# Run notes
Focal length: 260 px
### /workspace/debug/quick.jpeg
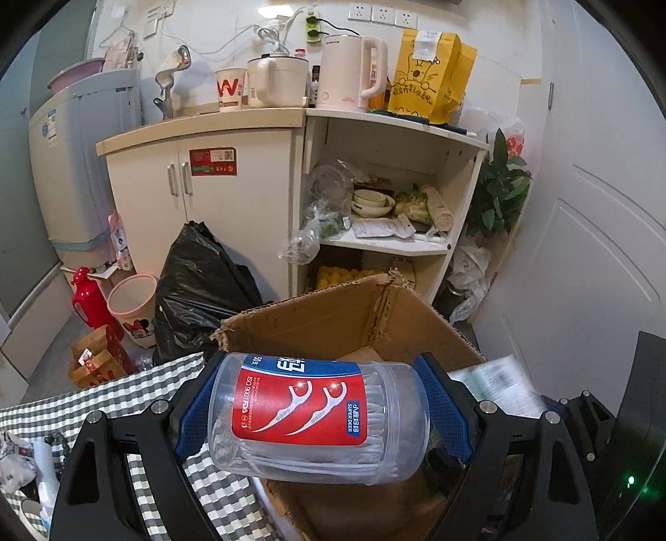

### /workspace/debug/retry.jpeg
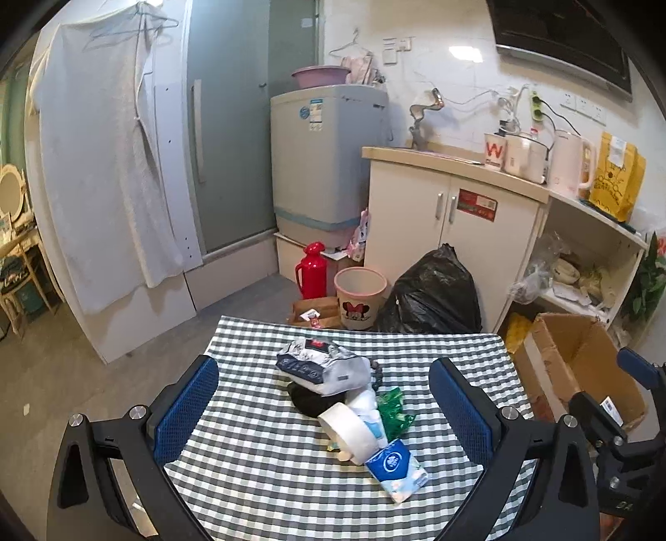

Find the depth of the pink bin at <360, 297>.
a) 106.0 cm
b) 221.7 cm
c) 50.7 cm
a) 106.0 cm
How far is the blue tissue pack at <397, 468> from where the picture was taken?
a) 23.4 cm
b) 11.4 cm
a) 23.4 cm
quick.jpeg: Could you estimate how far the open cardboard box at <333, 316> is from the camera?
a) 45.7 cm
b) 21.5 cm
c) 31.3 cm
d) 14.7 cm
c) 31.3 cm
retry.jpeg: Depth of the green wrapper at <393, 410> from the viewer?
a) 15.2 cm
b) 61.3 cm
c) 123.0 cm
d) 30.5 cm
d) 30.5 cm
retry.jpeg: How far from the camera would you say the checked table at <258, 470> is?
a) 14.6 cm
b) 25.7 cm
b) 25.7 cm
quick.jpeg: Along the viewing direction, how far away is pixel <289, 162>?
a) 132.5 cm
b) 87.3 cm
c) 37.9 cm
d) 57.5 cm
d) 57.5 cm
